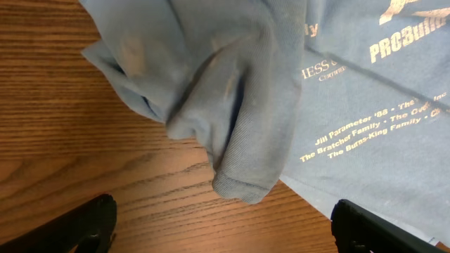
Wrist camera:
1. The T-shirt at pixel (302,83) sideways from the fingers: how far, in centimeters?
To be in line with the T-shirt at pixel (302,83), the fingertips should slide 5.1 centimeters right.
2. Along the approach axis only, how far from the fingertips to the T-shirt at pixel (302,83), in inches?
The fingertips would draw level with the T-shirt at pixel (302,83) after a forward move of 3.0 inches.
